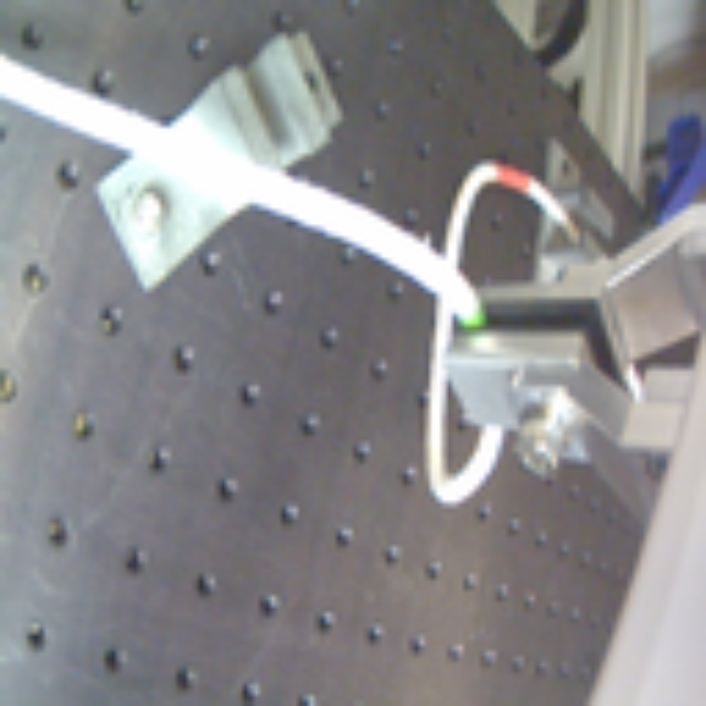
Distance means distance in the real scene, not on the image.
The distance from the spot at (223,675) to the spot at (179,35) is 15.8 cm.
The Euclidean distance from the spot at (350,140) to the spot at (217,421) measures 9.3 cm.
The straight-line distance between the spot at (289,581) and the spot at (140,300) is 8.6 cm.
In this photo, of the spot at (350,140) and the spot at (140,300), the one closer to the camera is the spot at (140,300).
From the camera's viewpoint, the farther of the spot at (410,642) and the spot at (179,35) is the spot at (410,642).
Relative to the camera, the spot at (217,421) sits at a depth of 18.0 cm.
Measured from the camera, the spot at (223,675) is 17.6 cm away.
